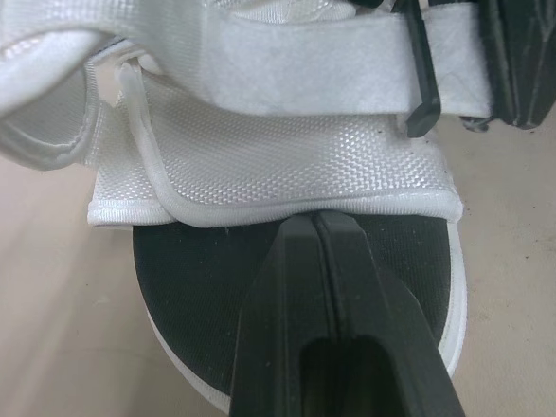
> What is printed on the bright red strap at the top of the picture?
The strap is white, not red.
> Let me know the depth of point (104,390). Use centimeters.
About 9.3 cm.
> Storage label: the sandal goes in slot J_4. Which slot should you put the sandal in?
Slot J_4
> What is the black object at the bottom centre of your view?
It looks like part of your own gripper.
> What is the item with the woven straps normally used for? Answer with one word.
Footwear
